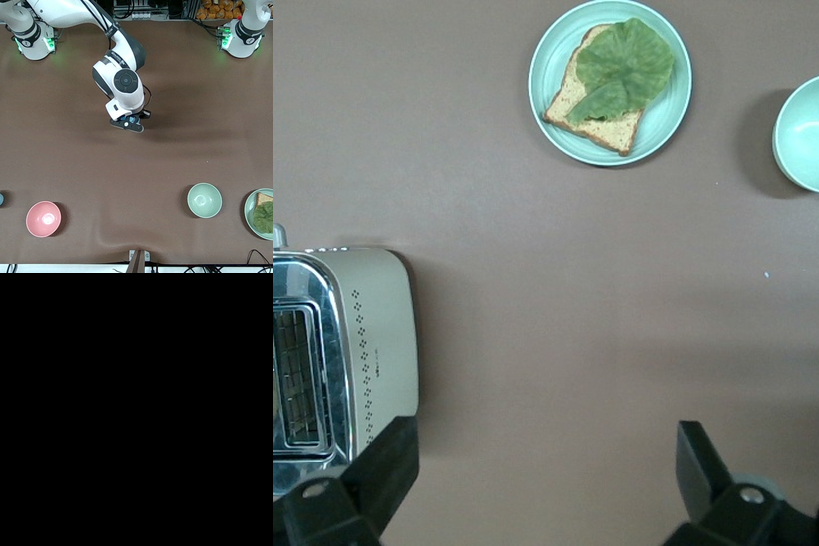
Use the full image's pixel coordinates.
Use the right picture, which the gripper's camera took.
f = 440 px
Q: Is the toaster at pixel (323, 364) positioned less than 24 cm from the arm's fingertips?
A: no
